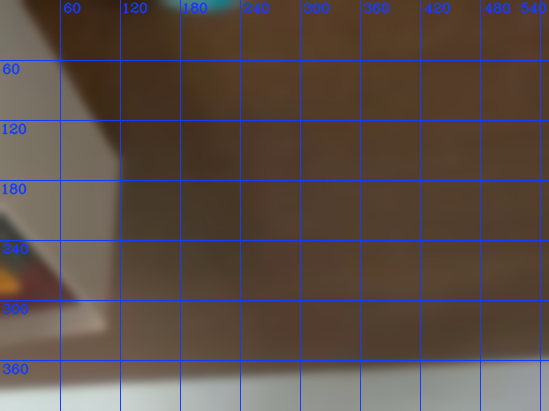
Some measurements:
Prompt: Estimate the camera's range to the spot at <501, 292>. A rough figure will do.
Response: around 53 centimetres

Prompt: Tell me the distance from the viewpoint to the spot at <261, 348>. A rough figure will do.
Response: around 59 centimetres

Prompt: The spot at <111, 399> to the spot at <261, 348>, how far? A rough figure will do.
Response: around 13 centimetres

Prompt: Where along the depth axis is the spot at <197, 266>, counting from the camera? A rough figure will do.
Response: around 49 centimetres

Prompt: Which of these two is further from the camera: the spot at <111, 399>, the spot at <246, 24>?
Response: the spot at <111, 399>

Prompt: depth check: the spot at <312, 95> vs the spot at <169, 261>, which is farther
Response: the spot at <169, 261>

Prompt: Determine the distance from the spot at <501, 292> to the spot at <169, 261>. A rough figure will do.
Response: around 21 centimetres

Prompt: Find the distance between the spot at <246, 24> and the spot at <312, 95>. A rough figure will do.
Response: around 5 centimetres

